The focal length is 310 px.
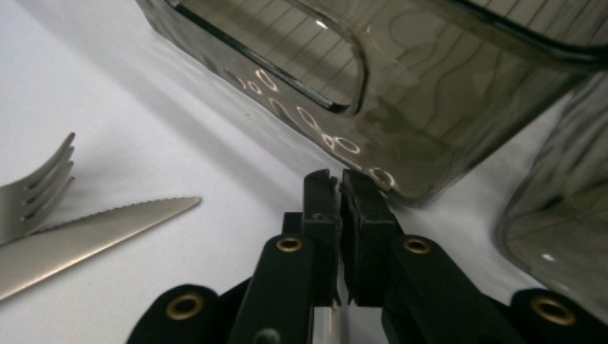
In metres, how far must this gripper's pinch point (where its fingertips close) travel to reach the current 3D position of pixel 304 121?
0.026

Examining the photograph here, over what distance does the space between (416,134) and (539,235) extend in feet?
0.157

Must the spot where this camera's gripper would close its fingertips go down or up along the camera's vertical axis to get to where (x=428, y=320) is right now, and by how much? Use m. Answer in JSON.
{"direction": "down", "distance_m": 0.017}

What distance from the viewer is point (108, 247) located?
4.27 inches

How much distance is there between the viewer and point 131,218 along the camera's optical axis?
11.1 cm

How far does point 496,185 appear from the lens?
11.6 cm

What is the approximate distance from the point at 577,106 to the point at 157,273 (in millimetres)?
165

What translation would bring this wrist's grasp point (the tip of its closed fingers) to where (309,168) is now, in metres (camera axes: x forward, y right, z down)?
(0.007, -0.007, -0.008)

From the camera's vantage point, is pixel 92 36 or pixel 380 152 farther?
pixel 92 36

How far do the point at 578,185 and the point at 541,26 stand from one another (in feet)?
0.361

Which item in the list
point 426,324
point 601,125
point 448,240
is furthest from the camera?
point 448,240

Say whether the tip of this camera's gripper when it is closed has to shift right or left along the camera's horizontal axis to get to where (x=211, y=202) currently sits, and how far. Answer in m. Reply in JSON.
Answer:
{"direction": "left", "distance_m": 0.043}

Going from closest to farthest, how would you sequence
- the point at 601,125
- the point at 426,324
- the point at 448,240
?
the point at 426,324 → the point at 601,125 → the point at 448,240

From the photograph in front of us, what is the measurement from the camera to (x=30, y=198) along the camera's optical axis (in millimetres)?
114

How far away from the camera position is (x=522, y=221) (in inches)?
3.63

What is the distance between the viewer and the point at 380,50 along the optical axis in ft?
0.207

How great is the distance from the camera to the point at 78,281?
10.5 centimetres

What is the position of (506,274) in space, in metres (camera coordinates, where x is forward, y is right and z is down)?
(0.104, 0.068, 0.034)

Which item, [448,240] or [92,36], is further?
[92,36]

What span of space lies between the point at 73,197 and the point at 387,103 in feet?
0.386

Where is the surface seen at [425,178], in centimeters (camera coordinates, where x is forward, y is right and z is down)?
(9.1, 3.6, 0.2)

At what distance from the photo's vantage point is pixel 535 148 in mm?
121

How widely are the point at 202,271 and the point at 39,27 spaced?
0.485 ft

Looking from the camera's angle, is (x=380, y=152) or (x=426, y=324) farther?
(x=380, y=152)

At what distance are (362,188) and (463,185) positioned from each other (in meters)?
0.049

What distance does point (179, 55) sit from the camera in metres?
0.142

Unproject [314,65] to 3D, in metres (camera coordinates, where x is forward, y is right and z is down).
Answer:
(0.138, 0.005, -0.047)
